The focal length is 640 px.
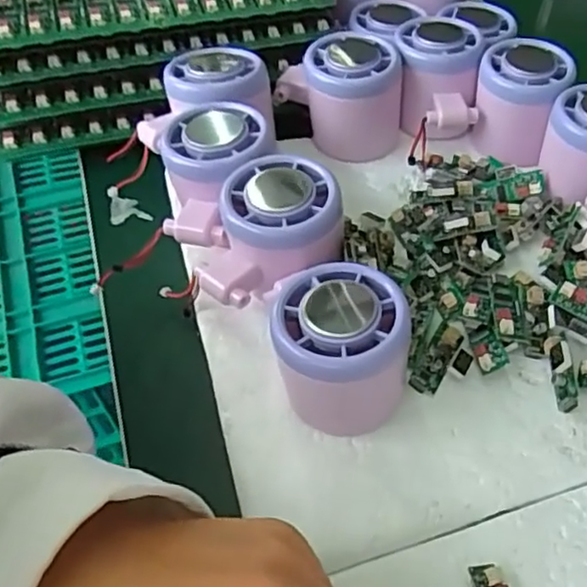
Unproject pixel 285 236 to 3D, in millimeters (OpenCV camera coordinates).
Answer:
(-1, -24, 295)

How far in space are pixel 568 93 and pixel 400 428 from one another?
0.212 metres

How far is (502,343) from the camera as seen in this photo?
29.0 cm

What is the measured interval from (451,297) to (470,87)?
0.143m

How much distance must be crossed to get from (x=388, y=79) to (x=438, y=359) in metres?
0.171

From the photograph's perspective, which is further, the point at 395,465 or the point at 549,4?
the point at 549,4

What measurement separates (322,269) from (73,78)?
0.756 ft

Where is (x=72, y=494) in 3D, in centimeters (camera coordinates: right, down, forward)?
(-6.7, 6.4, 21.1)

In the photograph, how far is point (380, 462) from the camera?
27.0 centimetres

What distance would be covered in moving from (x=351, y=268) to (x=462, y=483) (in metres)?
0.102

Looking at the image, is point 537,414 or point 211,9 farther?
point 211,9

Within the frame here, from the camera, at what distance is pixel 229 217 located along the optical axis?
0.304 metres

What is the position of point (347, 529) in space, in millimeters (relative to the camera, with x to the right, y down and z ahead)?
(23, 97, 256)

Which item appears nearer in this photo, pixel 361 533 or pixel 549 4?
pixel 361 533

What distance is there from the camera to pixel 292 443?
285 millimetres

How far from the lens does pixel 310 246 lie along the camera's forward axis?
0.299 metres

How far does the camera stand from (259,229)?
296mm

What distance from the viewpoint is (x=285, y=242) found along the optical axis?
296mm

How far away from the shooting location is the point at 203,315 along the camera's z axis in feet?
1.118

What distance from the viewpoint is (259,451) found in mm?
287

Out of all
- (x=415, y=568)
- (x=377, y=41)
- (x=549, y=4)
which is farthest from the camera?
(x=549, y=4)

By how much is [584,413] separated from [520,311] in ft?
0.194

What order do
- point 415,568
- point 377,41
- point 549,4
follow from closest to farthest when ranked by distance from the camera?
point 415,568 < point 377,41 < point 549,4
